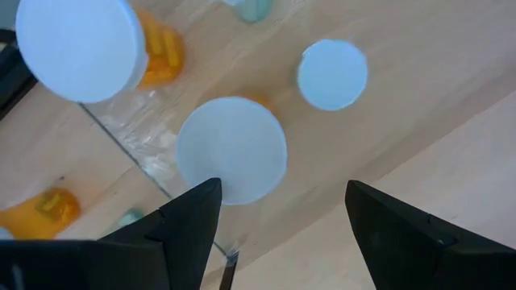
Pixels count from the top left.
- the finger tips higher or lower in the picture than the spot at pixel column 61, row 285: higher
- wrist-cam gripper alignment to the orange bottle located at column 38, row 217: left: 19.8 centimeters, down: 7.5 centimeters
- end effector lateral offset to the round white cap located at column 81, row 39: left: 7.5 centimeters
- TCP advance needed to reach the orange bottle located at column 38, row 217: 8.7 centimeters
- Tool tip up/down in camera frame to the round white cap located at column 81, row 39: up
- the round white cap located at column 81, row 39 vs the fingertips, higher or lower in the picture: higher
